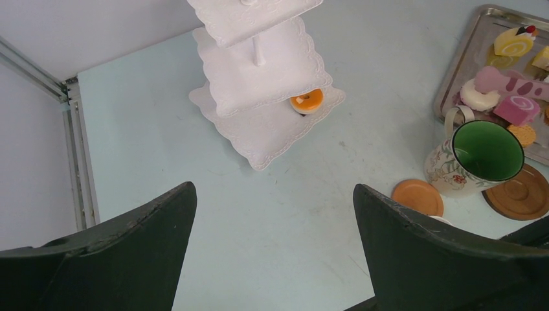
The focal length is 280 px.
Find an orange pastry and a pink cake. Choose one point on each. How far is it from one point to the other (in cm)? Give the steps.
Orange pastry: pixel (305, 103), depth: about 55.7 cm
Pink cake: pixel (517, 109), depth: about 51.0 cm
Difference across the image: about 38.8 cm
Depth difference = 55.7 - 51.0 = 4.7 cm
Distance = sqrt(difference across the image^2 + depth difference^2) = sqrt(38.8^2 + 4.7^2) = 39.1 cm
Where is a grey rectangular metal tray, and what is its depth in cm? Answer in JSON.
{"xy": [494, 19], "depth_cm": 63.8}
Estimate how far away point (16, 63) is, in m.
0.583
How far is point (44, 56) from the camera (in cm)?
61.4
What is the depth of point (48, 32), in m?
0.576
